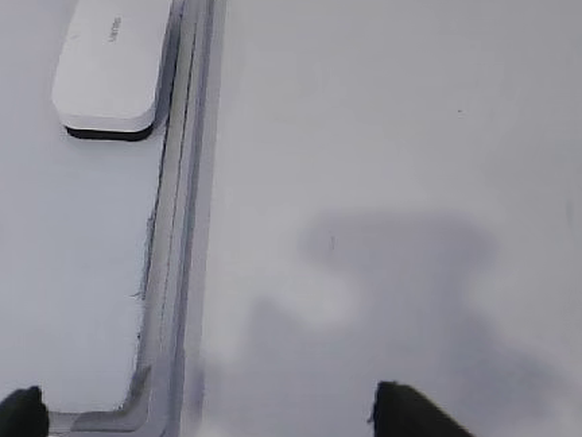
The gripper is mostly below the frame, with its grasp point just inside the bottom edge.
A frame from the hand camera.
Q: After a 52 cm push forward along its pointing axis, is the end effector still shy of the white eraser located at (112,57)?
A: no
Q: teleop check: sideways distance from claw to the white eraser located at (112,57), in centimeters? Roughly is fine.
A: 5 cm left
